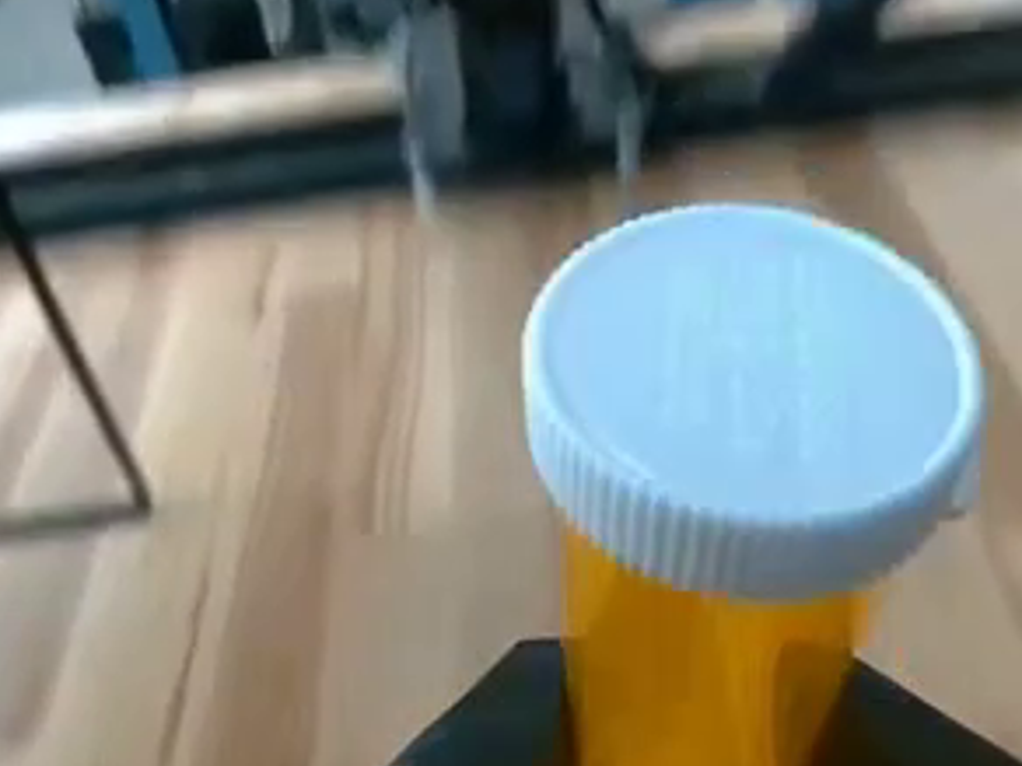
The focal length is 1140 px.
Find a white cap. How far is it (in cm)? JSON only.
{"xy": [754, 376], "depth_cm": 6.8}
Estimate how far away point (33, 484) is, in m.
0.45
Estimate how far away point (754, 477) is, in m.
0.06
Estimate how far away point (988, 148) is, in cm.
56.0
